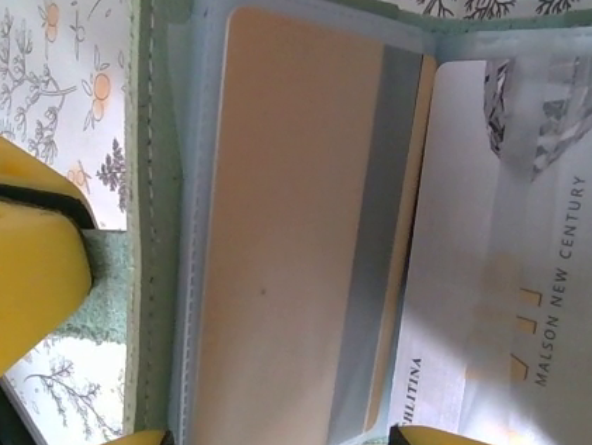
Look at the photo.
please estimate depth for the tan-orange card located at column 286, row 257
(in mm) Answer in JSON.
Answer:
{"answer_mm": 100}
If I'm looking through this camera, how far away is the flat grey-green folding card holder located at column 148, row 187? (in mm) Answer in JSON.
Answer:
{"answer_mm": 79}
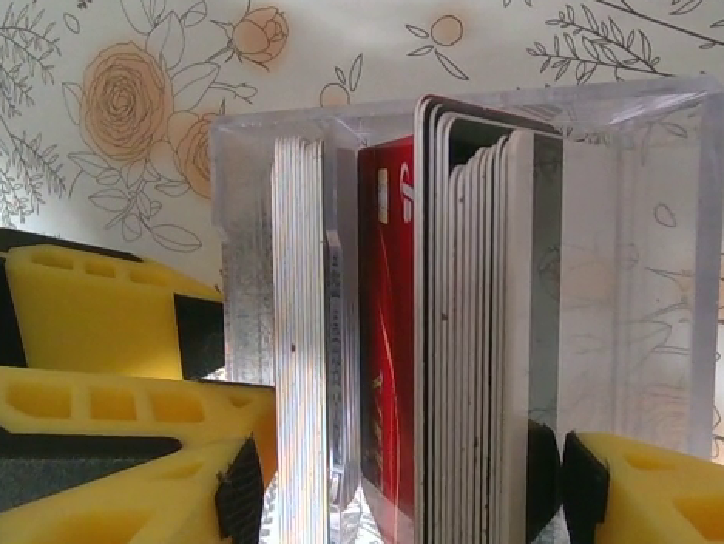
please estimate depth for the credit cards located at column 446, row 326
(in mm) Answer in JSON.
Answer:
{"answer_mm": 84}
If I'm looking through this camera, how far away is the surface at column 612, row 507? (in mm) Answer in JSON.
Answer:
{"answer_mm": 73}
